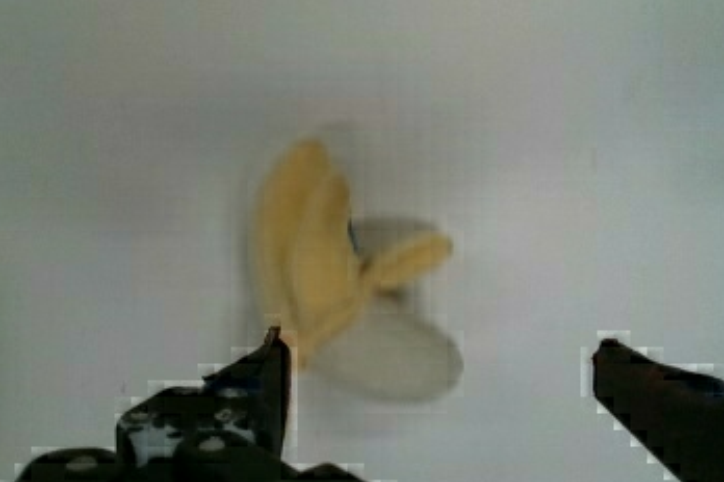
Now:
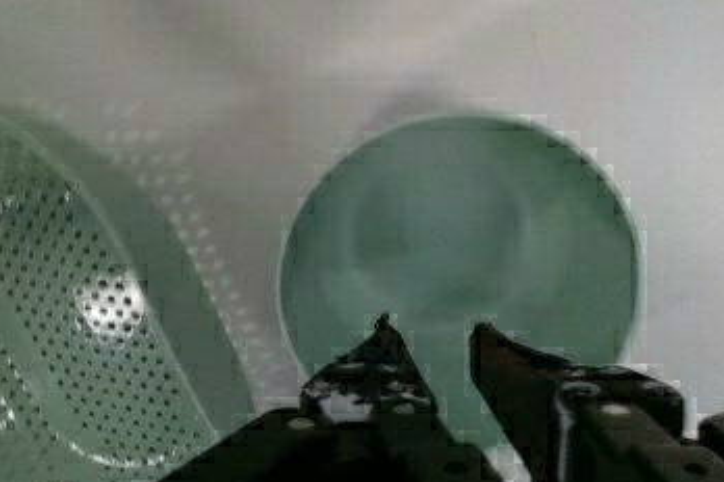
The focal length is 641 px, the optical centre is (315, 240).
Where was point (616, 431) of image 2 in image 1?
on the gripper
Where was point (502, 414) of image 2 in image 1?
on the gripper
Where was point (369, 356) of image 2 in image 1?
on the gripper
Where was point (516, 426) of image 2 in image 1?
on the gripper
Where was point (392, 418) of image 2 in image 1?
on the gripper
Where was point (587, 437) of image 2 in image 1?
on the gripper
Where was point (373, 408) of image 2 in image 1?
on the gripper
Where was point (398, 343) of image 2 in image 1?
on the gripper
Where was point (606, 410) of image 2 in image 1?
on the gripper
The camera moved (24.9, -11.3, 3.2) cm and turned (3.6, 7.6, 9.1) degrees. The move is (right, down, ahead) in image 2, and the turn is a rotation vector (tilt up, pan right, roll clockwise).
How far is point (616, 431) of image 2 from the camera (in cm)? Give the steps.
In image 1: it moves with the camera, so can't triangulate
Depth ≈ 10.8 cm
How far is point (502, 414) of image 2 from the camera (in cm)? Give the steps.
In image 1: it moves with the camera, so can't triangulate
Depth ≈ 16.1 cm
